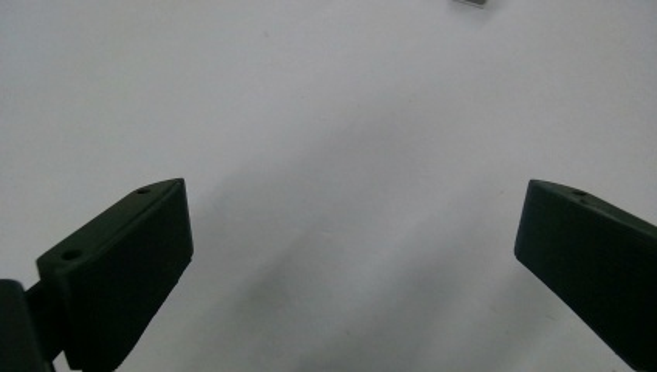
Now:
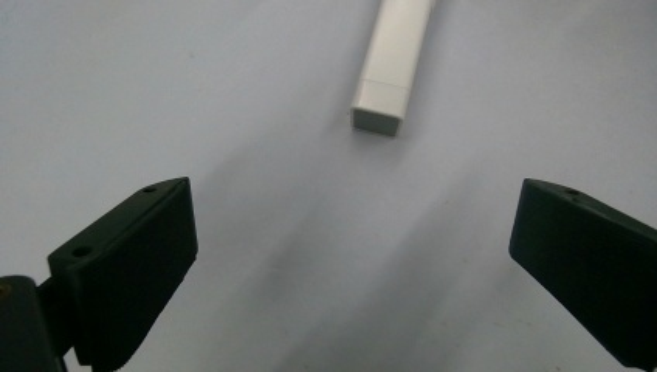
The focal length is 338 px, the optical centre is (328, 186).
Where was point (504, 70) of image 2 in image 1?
[563, 74]
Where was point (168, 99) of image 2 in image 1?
[237, 68]
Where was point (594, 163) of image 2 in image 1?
[655, 167]
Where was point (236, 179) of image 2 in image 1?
[296, 144]
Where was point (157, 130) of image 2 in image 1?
[224, 94]
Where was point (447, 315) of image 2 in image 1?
[498, 296]
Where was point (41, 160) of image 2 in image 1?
[112, 109]
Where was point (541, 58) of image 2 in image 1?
[600, 67]
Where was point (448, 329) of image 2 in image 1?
[500, 310]
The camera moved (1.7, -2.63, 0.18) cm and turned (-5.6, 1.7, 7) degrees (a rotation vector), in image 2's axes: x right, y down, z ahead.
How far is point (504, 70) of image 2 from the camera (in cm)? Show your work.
Match in image 1: (563, 74)
Lens distortion: small
With the camera's turn undone = (563, 74) rotated by (5.6, -1.7, -7) degrees = (540, 10)
Parallax in y = 10 - 70 = -60 px
Pixels from centre = 10 - 186 = -176 px
Depth = (focal length * move down - pixels from centre * move ahead) / parallax = (338 * (-2.63) - (-176) * 0.18) / (-60) = (-888.94 - (-31.68)) / (-60) = -857.26 / (-60) = 14.3 cm
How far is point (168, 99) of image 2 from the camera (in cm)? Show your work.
Match in image 1: (237, 68)
Lens distortion: small
With the camera's turn undone = (237, 68) rotated by (5.6, -1.7, -7) degrees = (206, 42)
Parallax in y = 42 - 99 = -57 px
Pixels from centre = 42 - 186 = -144 px
Depth = (focal length * move down - pixels from centre * move ahead) / parallax = (338 * (-2.63) - (-144) * 0.18) / (-57) = (-888.94 - (-25.92)) / (-57) = -863.02 / (-57) = 15.1 cm
